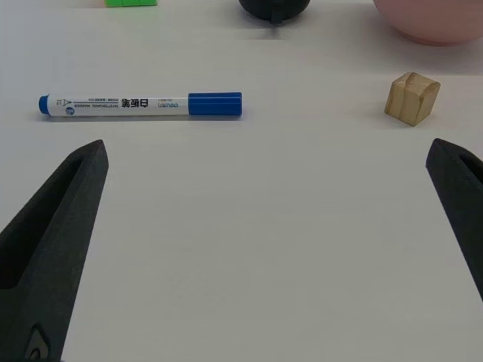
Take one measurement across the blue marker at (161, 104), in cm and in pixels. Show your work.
Real span: about 14.4 cm
Edges: (39, 105), (241, 104)
Span in the image = sqrt((241 - 39)^2 + (105 - 104)^2) = 202 px
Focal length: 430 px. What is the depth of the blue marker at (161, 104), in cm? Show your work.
Distance = focal length * real span / span in the image = 430 * 14.4 / 202 = 30.7 cm
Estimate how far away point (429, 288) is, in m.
0.201
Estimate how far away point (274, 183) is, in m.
0.256
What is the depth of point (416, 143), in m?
0.285
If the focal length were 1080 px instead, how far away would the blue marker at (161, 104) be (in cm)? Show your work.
Distance = focal length * real span / span in the image = 1080 * 14.4 / 202 = 77.0 cm
